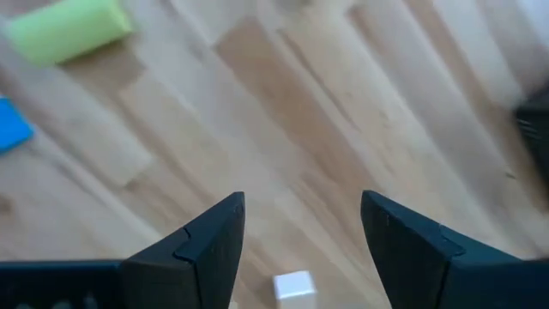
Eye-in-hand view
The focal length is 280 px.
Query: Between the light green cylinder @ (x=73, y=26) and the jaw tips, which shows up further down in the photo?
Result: the jaw tips
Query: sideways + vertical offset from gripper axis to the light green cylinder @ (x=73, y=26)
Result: left by 13.7 centimetres / up by 7.0 centimetres
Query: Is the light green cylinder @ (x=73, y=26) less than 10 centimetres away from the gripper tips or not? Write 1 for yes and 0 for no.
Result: 0
